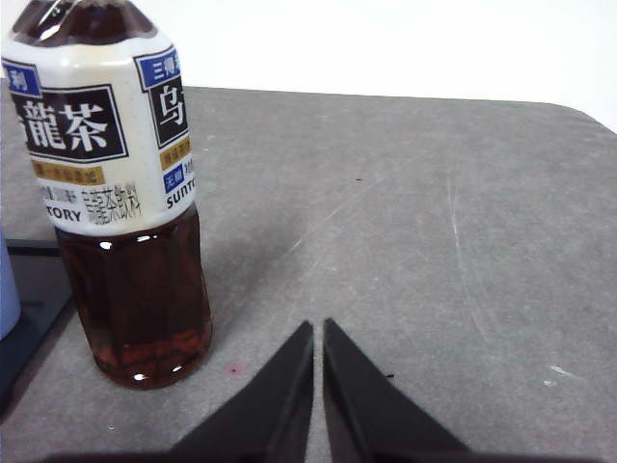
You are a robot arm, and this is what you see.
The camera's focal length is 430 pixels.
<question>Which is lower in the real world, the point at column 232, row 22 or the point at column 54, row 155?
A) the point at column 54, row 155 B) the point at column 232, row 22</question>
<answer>B</answer>
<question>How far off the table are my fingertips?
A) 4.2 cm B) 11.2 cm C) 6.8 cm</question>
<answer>B</answer>
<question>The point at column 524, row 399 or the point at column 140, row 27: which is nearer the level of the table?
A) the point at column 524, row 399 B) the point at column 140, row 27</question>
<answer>A</answer>
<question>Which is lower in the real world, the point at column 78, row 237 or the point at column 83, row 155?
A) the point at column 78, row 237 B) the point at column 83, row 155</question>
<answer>A</answer>
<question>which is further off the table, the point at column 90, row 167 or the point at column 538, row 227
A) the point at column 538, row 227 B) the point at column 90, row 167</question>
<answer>B</answer>
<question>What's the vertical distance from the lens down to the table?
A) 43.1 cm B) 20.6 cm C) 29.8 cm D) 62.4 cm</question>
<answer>B</answer>
